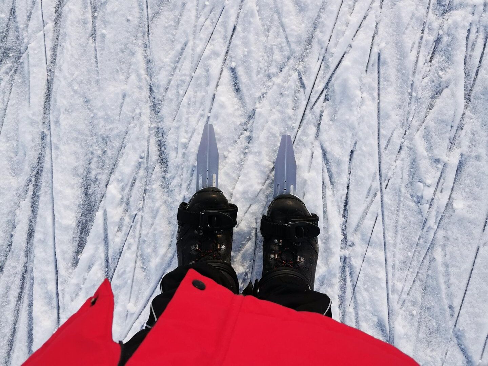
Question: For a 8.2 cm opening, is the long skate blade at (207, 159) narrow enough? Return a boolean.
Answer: True

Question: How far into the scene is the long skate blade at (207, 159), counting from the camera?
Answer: Somewhere near 82.0 cm.

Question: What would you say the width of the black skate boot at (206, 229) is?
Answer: Around 11.0 cm, I'd say.

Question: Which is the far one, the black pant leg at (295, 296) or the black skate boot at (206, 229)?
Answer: The black skate boot, it's more distant.

